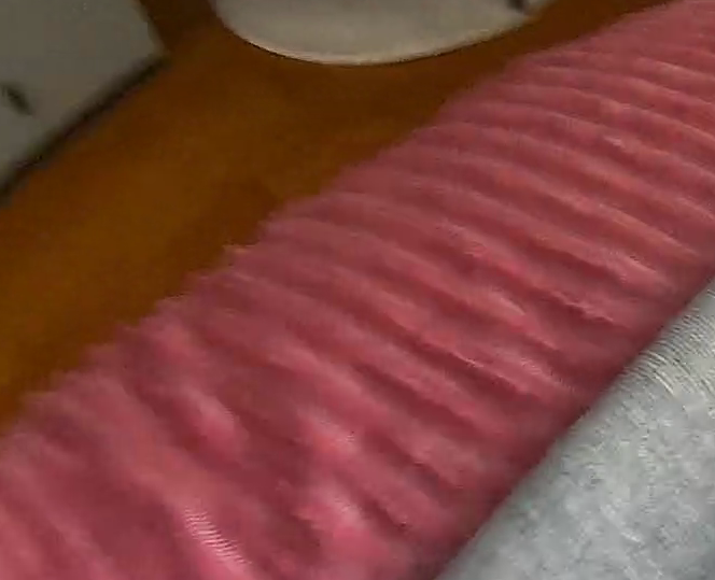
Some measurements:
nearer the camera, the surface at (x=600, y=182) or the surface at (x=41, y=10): the surface at (x=600, y=182)
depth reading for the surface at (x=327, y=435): 17.0cm
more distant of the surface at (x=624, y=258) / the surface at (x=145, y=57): the surface at (x=145, y=57)
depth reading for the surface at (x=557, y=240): 17.9cm
